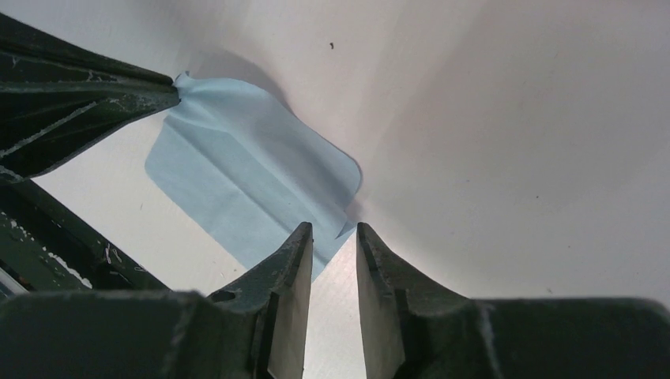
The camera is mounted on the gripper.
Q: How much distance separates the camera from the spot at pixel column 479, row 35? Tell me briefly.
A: Its depth is about 15.7 cm.
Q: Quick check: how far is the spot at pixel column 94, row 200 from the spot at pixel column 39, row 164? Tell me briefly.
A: Approximately 9.4 cm.
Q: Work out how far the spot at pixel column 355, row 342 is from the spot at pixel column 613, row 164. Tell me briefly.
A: That's roughly 15.7 cm.
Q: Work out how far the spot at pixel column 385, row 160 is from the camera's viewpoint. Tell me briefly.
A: I'd estimate 17.7 cm.
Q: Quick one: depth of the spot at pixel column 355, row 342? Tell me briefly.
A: Estimated at 19.7 cm.
